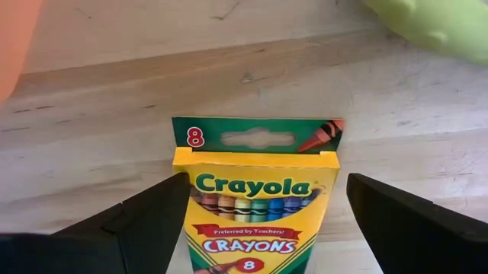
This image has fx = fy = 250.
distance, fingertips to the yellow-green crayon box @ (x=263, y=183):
0.7 centimeters
